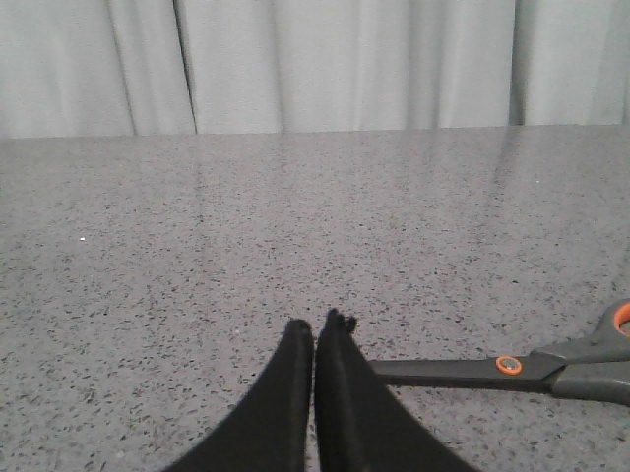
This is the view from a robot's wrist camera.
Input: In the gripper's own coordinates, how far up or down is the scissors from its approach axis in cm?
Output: 6.5 down
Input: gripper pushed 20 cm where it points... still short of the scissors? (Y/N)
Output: N.
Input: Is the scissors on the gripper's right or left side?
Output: right
